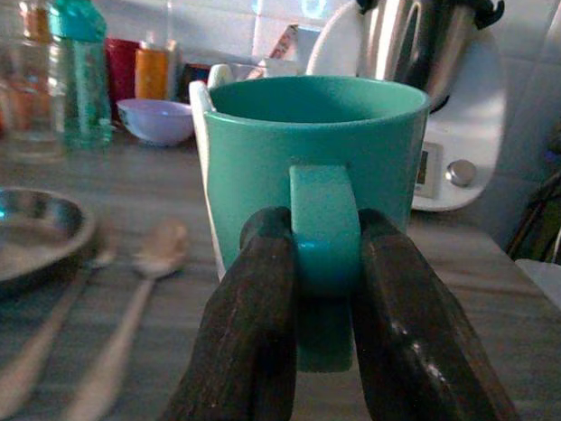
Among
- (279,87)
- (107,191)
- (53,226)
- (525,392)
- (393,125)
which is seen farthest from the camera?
(107,191)

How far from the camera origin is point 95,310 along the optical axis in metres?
0.25

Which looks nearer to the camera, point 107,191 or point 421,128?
point 421,128

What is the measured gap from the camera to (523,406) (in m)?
0.23

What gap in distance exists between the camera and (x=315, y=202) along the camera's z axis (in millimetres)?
84

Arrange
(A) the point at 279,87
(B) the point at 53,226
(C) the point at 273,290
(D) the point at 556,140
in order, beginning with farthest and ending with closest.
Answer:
(D) the point at 556,140, (B) the point at 53,226, (A) the point at 279,87, (C) the point at 273,290

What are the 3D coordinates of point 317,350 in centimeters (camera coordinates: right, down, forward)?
(0.9, 3.4, 8.9)

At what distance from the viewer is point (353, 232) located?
77 mm

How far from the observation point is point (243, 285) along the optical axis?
65 millimetres

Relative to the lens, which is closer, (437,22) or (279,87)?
(279,87)

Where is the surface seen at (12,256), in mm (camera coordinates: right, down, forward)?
(-203, 35, 281)

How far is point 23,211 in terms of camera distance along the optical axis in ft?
1.05

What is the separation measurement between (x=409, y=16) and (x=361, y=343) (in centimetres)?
51.8

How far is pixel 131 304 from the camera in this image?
0.26m

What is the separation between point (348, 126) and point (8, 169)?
50.3cm

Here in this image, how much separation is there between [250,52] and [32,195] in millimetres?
568

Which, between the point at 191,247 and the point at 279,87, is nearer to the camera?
the point at 279,87

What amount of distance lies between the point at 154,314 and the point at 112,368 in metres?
0.05

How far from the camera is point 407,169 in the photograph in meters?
0.12

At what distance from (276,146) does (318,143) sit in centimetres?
1.1

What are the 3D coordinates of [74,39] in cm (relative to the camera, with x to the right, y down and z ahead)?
(-28.6, -23.8, 51.1)

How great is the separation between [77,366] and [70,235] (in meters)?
0.13

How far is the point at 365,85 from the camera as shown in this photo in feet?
0.53
